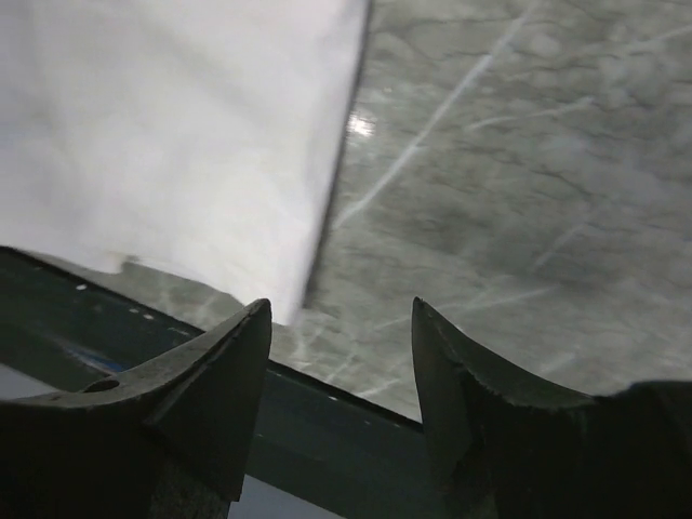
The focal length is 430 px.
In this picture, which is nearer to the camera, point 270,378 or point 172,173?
point 172,173

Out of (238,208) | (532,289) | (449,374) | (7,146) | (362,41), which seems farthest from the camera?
(7,146)

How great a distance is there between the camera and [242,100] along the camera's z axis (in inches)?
7.52

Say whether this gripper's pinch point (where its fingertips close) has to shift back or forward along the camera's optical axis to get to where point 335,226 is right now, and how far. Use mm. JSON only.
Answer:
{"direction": "forward", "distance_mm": 60}

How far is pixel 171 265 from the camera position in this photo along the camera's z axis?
24.8cm

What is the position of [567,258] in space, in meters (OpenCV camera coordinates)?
(0.093, 0.001, 0.186)

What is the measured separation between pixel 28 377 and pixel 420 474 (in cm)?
32.0

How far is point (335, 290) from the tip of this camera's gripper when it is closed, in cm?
7.8

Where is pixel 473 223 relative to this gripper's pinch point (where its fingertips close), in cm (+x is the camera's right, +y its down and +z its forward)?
(5.8, -3.4, 4.0)

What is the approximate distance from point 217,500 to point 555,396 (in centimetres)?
7.6

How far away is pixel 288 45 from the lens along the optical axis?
174 mm

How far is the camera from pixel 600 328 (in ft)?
0.644

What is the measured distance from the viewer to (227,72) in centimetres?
18.7

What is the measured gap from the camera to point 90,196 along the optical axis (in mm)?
241

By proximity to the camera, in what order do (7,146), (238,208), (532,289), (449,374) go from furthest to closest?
(7,146), (238,208), (532,289), (449,374)

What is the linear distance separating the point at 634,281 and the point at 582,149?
6.4 centimetres

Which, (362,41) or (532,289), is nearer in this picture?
(362,41)

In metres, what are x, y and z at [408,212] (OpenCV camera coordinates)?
(0.025, -0.021, 0.195)

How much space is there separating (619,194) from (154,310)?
265mm

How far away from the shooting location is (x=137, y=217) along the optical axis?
23.8 cm

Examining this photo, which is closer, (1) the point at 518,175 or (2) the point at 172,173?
(1) the point at 518,175

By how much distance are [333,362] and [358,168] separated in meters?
0.120

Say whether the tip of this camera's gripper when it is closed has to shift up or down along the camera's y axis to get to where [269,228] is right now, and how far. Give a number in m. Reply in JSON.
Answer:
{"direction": "up", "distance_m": 0.033}

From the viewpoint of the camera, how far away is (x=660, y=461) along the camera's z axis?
1.27 inches

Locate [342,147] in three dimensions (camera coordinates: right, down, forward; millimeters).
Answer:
(-6, -49, 190)

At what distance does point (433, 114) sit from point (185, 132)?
120 mm

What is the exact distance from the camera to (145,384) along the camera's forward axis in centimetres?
7.7
